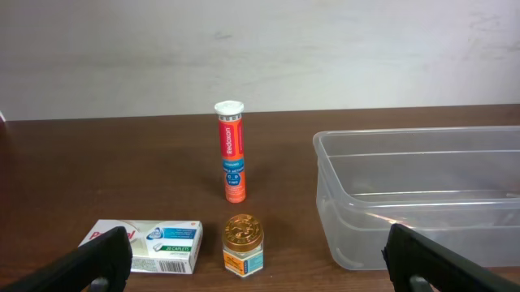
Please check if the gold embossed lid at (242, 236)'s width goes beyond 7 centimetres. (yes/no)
No.

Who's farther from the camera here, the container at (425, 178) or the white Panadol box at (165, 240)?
container

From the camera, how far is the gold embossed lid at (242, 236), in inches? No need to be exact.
10

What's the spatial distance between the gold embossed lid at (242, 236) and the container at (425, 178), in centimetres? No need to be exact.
27

